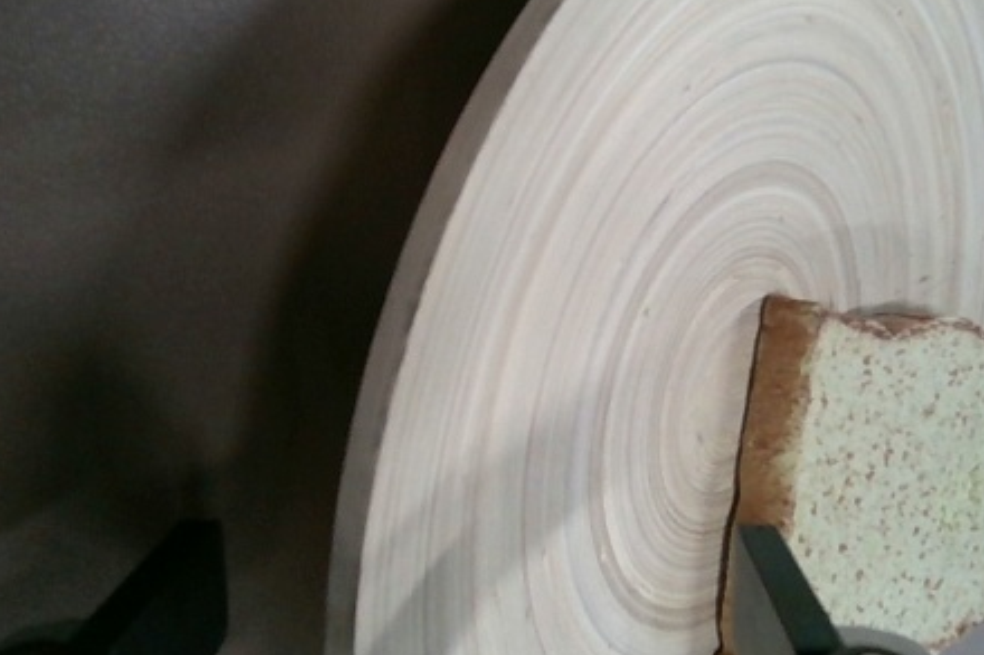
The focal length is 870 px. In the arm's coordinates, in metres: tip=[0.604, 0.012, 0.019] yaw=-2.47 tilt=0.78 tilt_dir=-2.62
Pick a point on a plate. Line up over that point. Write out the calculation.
Plate: pixel (705, 352)
Going straight down, the gripper lands at: (478, 576)
Offset right in the image ≈ 0.088 m
Offset up in the image ≈ 0.021 m
Image right, in the arm's axes = (cos(yaw), sin(yaw)) = (cos(-2.47), sin(-2.47)) = (-0.783, -0.622)
Image up, in the arm's axes = (-sin(yaw), cos(yaw)) = (0.622, -0.783)
Move = offset right × image right + offset up × image up = 0.088 × (-0.783, -0.622) + 0.021 × (0.622, -0.783) = (-0.056, -0.071) m
Goal = tip + move = (0.604, 0.012) + (-0.056, -0.071) = (0.548, -0.059) m
Length of the move = √((-0.056)² + (-0.071)²) = 0.090 m
Lined up to begin with (within 0.02 m)? 0.090 ≥ 0.02, so no
